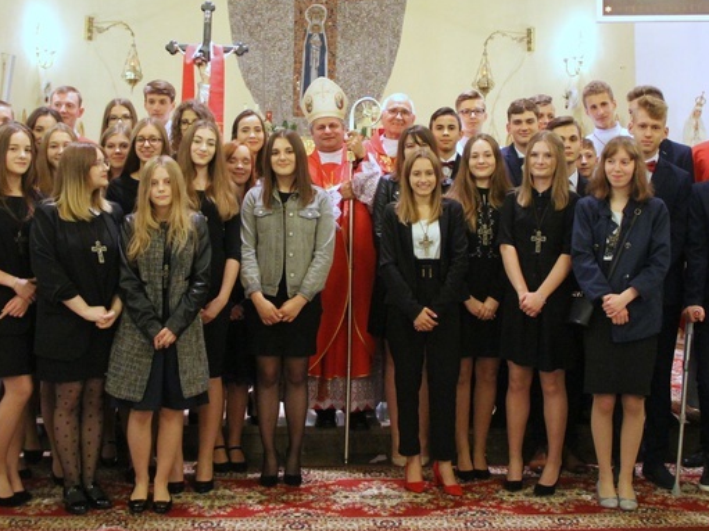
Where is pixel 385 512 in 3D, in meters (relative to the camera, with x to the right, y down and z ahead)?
(0.12, 0.98, 3.79)

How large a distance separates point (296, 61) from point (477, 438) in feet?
24.6

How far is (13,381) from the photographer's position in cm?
378

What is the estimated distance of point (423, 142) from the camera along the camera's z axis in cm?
420

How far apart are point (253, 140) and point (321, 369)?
1141mm

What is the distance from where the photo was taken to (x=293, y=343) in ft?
13.3

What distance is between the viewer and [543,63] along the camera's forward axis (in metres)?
10.9

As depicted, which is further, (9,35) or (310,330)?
(9,35)

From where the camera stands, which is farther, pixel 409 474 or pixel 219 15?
pixel 219 15

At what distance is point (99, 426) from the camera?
151 inches

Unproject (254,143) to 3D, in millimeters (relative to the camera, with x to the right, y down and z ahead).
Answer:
(-467, -572, 4495)

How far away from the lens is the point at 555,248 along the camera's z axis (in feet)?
13.0

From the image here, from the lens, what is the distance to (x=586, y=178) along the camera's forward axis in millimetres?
4463

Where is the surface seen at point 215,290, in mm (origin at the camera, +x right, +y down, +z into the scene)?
(-568, 102, 3937)

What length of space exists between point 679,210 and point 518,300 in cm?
86

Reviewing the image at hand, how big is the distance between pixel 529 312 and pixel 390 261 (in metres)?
0.61

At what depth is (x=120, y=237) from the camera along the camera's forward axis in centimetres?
378

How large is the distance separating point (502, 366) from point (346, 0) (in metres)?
7.53

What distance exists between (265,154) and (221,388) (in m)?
1.02

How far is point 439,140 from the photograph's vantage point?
4.47 m

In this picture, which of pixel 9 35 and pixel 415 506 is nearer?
pixel 415 506
